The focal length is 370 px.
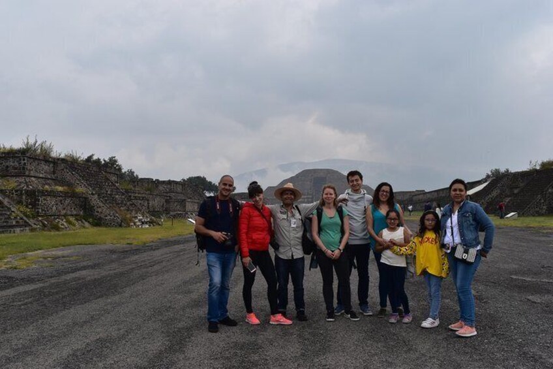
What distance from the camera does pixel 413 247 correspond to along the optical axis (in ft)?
17.4

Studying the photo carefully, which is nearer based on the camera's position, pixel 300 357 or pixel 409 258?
pixel 300 357

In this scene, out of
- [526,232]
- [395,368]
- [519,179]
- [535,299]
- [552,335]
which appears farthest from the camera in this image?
[519,179]

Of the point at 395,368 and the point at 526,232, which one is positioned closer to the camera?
the point at 395,368

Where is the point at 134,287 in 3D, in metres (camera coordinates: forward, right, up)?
(7.76, -2.99, -2.16)

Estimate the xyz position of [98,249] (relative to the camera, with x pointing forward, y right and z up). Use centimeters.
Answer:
(1412, -681, -249)

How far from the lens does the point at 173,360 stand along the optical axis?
4.01 meters

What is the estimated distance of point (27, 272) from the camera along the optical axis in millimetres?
9469

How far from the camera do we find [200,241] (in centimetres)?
529

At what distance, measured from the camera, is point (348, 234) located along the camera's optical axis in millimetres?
5445

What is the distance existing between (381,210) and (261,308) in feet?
8.22

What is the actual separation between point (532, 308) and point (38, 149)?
30.0 meters

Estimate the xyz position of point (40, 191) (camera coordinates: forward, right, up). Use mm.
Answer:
(21312, -13619, -413)

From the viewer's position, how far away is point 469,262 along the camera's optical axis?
466 cm

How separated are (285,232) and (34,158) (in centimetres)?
2430

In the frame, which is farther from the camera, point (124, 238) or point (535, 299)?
point (124, 238)

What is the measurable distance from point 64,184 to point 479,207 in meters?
27.3

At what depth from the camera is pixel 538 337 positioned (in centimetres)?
457

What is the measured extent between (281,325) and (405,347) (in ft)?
5.56

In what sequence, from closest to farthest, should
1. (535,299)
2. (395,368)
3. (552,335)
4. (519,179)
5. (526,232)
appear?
(395,368), (552,335), (535,299), (526,232), (519,179)

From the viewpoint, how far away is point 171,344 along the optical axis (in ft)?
14.7

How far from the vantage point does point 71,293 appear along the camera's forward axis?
23.8 ft

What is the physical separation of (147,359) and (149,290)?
362 centimetres
